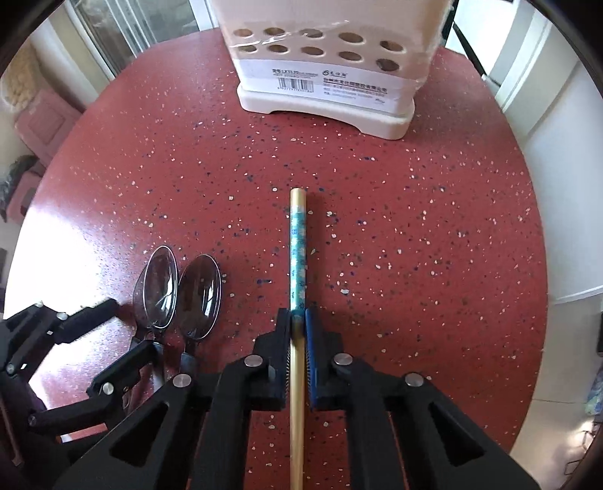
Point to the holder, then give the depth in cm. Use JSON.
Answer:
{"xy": [328, 75], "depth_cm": 12.4}

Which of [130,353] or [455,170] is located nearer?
[130,353]

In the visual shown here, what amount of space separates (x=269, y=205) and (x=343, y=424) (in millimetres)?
151

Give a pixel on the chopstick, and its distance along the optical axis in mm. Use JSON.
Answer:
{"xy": [298, 264], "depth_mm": 133}

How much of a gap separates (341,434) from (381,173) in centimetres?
18.0

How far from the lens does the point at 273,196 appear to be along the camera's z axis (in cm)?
15.5

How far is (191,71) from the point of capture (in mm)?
227

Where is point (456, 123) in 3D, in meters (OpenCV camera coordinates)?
(0.172, -0.142, 0.168)

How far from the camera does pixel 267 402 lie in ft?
0.219

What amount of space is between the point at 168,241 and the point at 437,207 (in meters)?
0.200

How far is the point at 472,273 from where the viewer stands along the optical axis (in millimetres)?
130

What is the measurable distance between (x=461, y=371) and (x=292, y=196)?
16.5cm

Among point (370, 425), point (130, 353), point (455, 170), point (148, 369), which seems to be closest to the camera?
point (370, 425)

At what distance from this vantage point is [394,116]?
141mm

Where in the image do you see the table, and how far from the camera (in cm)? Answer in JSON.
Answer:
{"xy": [433, 226], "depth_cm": 14.1}

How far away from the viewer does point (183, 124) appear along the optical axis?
0.615ft

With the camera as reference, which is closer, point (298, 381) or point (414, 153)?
point (298, 381)

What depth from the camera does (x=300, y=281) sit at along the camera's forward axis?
0.130 meters

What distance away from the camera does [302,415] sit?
0.109 m

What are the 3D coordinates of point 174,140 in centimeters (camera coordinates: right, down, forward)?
(-11.6, -11.4, 18.2)
